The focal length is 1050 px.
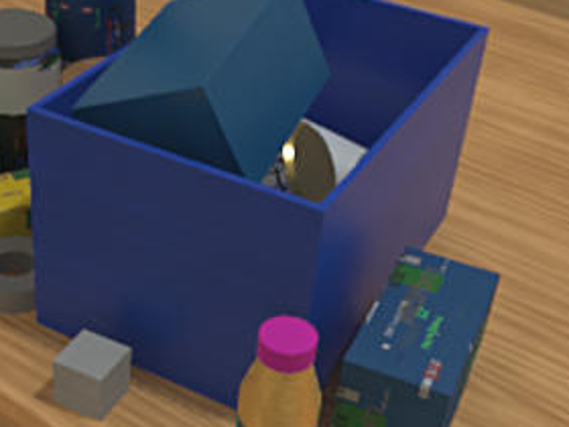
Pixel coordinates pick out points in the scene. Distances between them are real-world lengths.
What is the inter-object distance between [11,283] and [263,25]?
0.836 feet

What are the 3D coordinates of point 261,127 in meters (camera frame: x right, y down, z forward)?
(-0.015, -0.053, 0.650)

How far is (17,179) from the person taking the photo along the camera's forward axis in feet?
2.640

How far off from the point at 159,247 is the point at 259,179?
0.074 meters

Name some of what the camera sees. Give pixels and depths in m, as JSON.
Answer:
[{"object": "cube", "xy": [92, 375], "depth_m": 0.637}]

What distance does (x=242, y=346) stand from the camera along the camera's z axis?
0.644 metres

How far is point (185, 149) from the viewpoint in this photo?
2.076 ft

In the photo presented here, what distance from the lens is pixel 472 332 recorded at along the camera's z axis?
646 millimetres

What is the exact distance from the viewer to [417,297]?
0.669m

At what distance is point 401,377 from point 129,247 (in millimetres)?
185

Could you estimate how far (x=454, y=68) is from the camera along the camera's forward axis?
738mm

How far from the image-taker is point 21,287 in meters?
0.727

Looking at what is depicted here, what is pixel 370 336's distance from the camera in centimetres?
63.2

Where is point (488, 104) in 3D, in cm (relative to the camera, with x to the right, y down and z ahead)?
(20.5, -10.9, 107.8)
